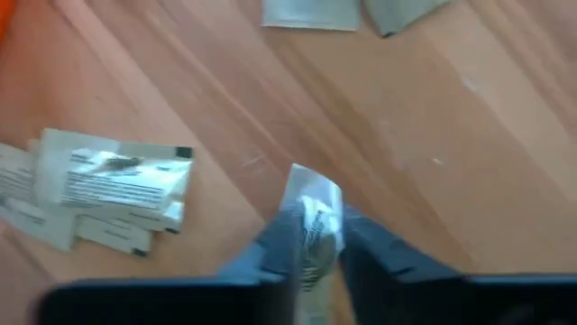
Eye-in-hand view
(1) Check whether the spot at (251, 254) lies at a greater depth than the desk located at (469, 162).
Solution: nope
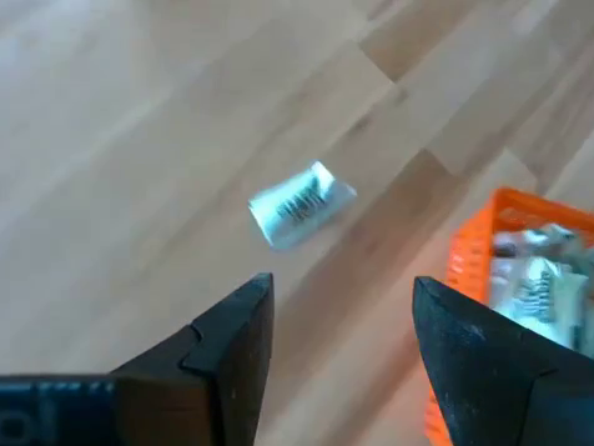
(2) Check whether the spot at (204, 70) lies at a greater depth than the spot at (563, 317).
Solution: yep
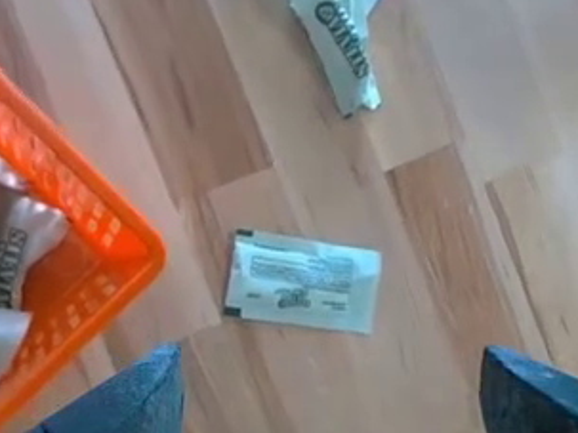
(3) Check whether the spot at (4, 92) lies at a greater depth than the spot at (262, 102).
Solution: nope
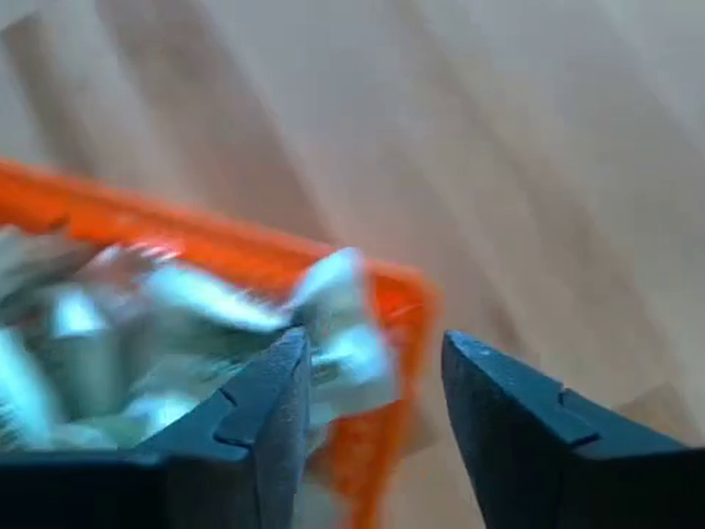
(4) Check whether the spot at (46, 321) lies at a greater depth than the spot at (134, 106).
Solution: nope
